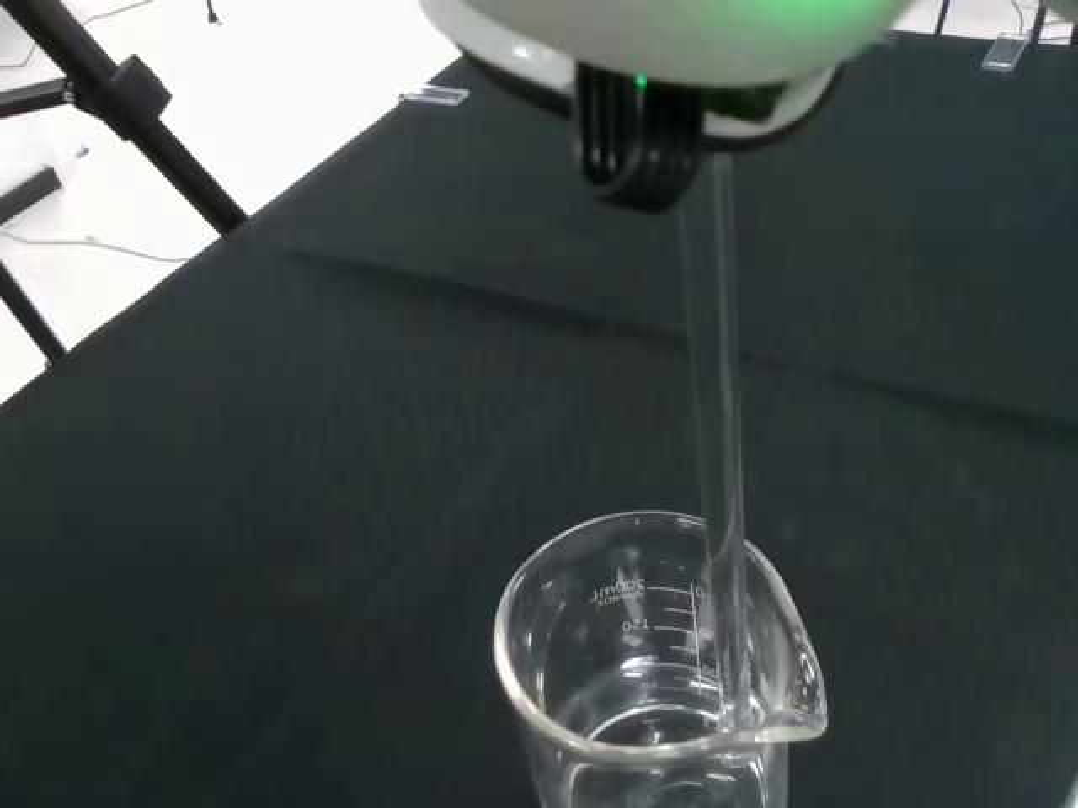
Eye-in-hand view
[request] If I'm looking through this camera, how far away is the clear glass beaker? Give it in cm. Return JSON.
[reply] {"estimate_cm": 27.8}
